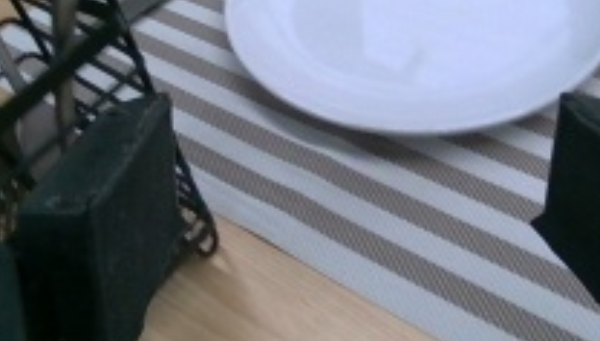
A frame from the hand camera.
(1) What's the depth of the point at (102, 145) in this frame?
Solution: 80 mm.
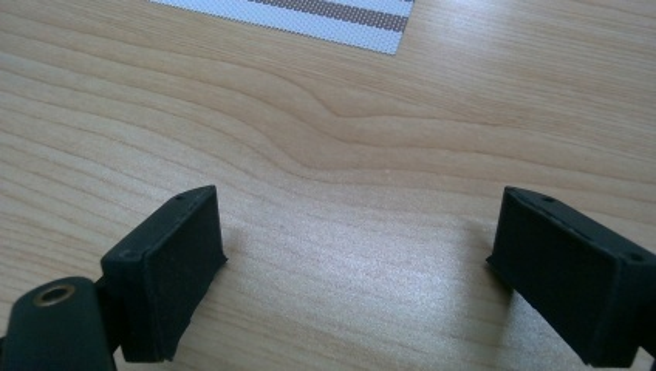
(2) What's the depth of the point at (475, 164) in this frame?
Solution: 119 mm.
